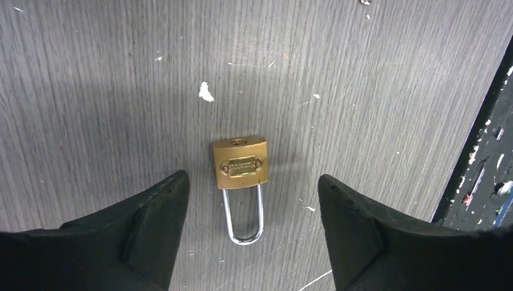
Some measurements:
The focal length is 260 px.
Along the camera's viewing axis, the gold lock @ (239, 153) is 14 cm out.
